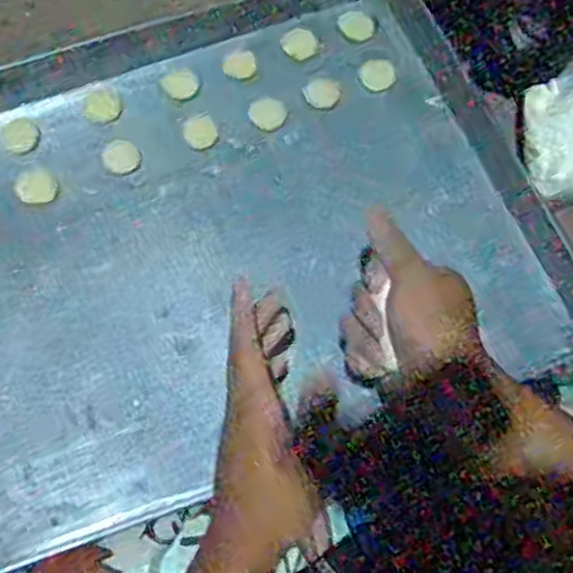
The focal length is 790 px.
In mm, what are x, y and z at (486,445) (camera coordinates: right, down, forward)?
(119, 94, 482)

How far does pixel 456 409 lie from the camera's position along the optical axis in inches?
19.28

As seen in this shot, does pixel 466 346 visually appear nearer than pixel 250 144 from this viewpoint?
Yes

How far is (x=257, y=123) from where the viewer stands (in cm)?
72.6

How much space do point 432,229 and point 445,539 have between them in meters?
0.292

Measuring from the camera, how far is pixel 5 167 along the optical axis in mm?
697

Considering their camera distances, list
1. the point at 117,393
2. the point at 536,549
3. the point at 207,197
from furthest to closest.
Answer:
the point at 207,197 → the point at 117,393 → the point at 536,549

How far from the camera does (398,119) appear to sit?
2.400 ft

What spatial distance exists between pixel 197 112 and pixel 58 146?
0.429 ft

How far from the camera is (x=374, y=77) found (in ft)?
2.452

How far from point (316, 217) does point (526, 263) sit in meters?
0.183

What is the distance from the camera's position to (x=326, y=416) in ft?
1.715

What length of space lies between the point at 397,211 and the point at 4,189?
1.147 ft

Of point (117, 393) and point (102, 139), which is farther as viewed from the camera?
point (102, 139)

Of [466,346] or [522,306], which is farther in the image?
[522,306]

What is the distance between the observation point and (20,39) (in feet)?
2.798

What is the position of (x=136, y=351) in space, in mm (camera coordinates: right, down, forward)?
(-122, 53, 641)

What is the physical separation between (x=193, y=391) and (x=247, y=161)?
21.8 centimetres

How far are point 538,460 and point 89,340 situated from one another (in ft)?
1.182

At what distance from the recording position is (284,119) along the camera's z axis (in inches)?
28.71

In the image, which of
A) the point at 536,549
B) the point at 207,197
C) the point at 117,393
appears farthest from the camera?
the point at 207,197

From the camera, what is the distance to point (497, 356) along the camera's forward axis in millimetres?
676

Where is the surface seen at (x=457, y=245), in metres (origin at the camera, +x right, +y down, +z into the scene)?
(0.147, -0.036, 0.691)
